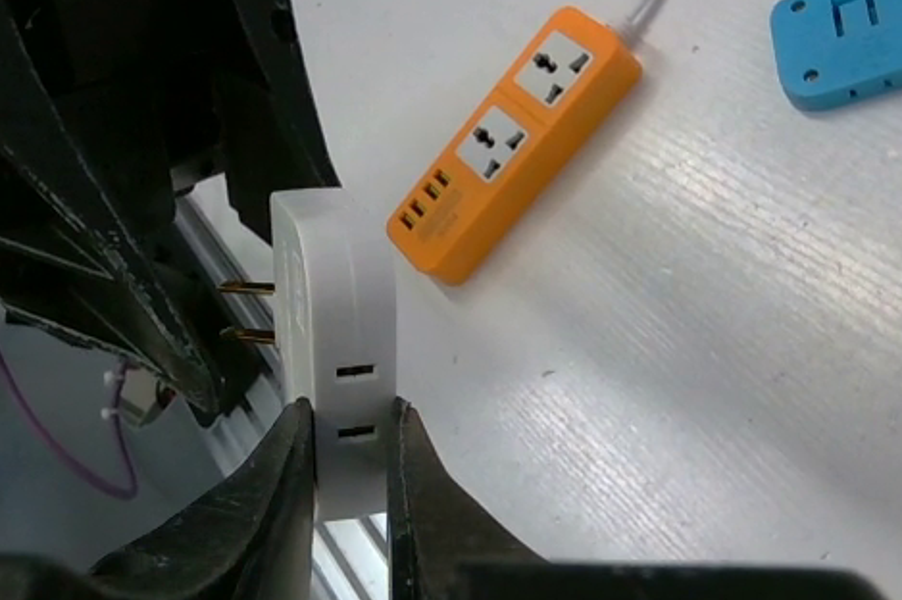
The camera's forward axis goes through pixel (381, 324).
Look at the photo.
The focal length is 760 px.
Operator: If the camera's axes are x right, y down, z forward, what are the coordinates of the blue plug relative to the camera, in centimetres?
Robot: [20.7, -12.4, 31.5]
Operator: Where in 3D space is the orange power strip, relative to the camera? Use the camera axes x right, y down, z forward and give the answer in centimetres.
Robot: [10.1, -13.1, 38.6]
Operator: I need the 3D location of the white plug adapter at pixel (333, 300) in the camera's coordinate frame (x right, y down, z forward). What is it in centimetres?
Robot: [-0.8, -0.4, 13.5]
